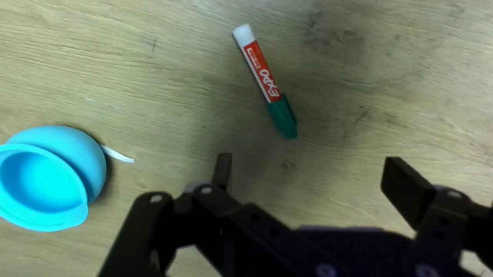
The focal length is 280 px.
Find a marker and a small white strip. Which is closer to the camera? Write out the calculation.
Marker: at (278, 104), depth ~ 30.4 cm
Small white strip: at (108, 151), depth ~ 34.2 cm
Compare the depths: 30.4 < 34.2
Answer: marker
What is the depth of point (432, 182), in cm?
36.7
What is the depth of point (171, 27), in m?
0.28
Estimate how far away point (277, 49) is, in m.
0.29
